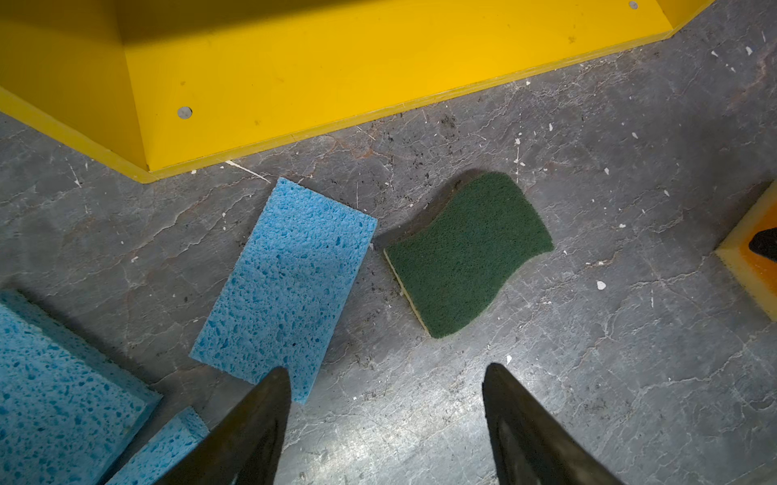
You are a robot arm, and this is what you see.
(1) How far am I from the dark green sponge at [454, 263], measured at the fingertips (millimetres)?
Solution: 105 mm
(2) can u tell if the pitted light-blue sponge at [279, 305] is left or right of gripper
Solution: left
(3) Is the gripper going to be short of the pitted light-blue sponge at [279, 305] even after moving 30 mm in the direction it points?
Solution: yes
